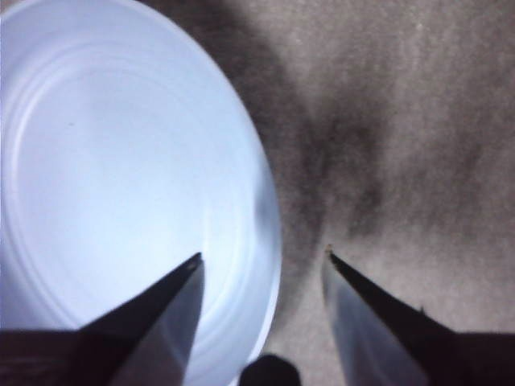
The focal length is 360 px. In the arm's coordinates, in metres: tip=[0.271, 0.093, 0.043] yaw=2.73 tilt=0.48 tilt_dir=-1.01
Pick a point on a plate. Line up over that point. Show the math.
Plate: pixel (137, 170)
Where the gripper would land: (281, 266)
Error right in the picture ~ -0.077 m
Error up in the picture ~ 0.033 m
Picture right, in the arm's axes = (cos(yaw), sin(yaw)) = (cos(2.73), sin(2.73)) = (-0.916, 0.400)
Picture up, in the arm's axes = (-sin(yaw), cos(yaw)) = (-0.400, -0.916)
Move = error right * picture right + error up * picture up = -0.077 * (-0.916, 0.400) + 0.033 * (-0.400, -0.916) = (0.057, -0.061) m
Goal = tip + move = (0.271, 0.093) + (0.057, -0.061) = (0.328, 0.032) m
Distance to move = sqrt(0.057**2 + (-0.061)**2) = 0.083 m
Lined up before the move (within 0.02 m)? 0.083 >= 0.02, so no
